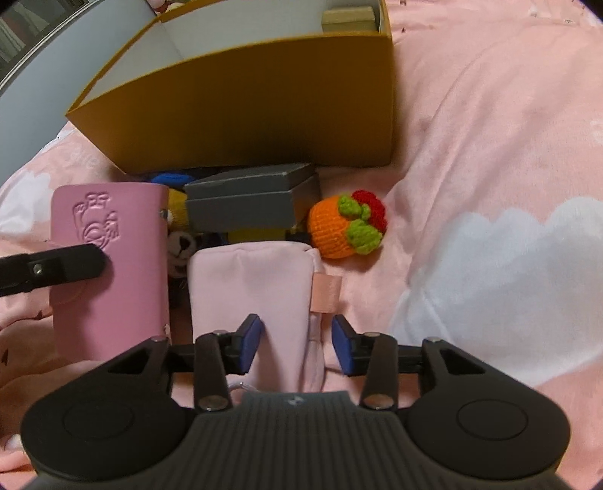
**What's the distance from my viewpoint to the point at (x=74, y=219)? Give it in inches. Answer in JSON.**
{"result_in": 4.7}

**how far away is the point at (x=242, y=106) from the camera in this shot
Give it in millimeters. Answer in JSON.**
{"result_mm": 177}

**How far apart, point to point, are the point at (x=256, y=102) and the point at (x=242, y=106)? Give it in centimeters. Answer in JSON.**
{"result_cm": 1.1}

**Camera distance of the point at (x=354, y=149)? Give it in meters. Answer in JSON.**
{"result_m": 0.200}

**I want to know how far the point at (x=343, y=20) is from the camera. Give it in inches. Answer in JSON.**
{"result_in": 8.8}

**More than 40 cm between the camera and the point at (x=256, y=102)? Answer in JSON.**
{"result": false}

